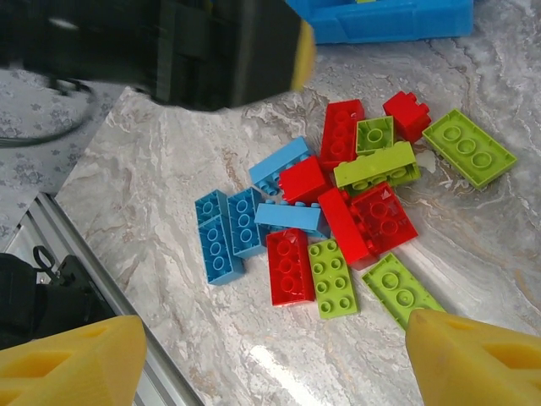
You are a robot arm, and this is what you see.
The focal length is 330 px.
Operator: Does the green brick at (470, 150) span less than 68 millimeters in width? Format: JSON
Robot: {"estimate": true}
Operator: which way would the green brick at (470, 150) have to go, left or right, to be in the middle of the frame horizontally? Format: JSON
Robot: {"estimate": "left"}
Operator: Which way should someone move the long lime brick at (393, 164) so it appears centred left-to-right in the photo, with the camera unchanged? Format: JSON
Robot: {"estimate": "left"}
